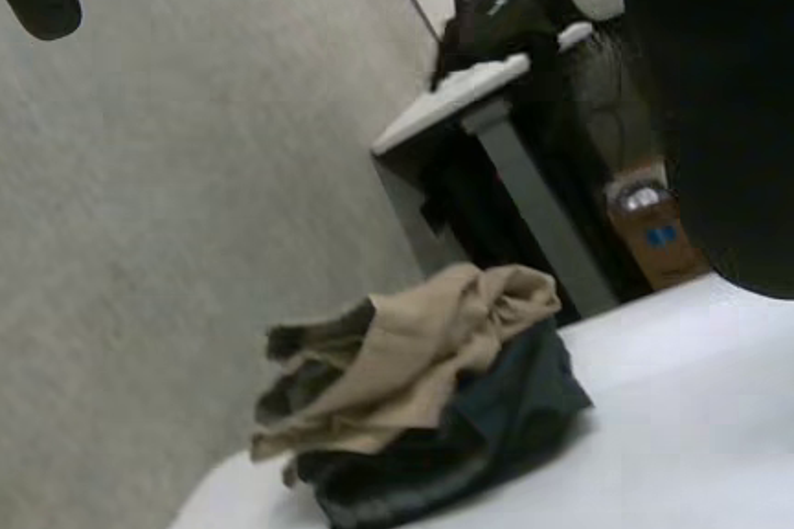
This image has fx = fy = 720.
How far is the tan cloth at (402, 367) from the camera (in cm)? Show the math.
Physical size: about 10.6 cm
Endpoints: (372, 296), (428, 426)
Size in pixels = sqrt((428 - 372)^2 + (426 - 296)^2) = 142 px
Distance from the camera = focal length * physical size / size in pixels = 720 * 10.6 / 142 = 53.7 cm
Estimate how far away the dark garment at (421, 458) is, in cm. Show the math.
Physical size: about 22.5 cm
Endpoints: (324, 512), (572, 375)
Size in pixels = sqrt((572 - 324)^2 + (512 - 375)^2) = 283 px
Distance from the camera = focal length * physical size / size in pixels = 720 * 22.5 / 283 = 57.2 cm
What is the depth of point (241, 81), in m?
1.426
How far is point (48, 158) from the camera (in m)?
0.937
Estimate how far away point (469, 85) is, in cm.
168.3
